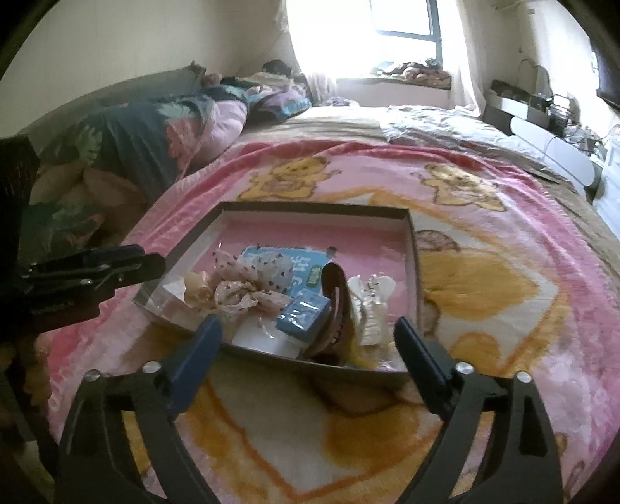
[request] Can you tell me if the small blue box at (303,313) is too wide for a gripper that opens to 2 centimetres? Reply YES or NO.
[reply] YES
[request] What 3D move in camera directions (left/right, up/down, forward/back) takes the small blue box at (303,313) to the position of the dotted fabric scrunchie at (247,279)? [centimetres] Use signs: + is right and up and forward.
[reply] -5.7, 2.3, 4.4
